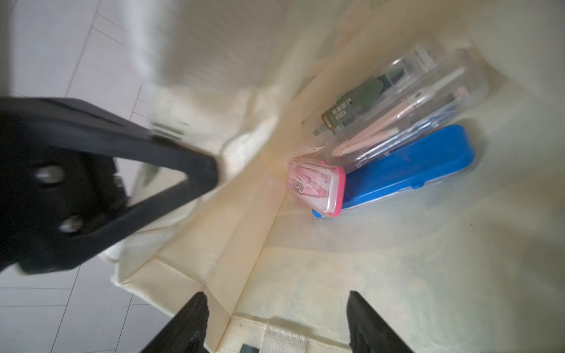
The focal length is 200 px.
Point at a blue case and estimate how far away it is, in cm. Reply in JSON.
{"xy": [440, 155], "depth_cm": 16.0}
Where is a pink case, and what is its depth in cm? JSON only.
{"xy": [316, 180], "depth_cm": 23.2}
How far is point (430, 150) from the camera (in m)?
0.17
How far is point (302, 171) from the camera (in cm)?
26.9
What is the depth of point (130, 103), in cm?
55.7
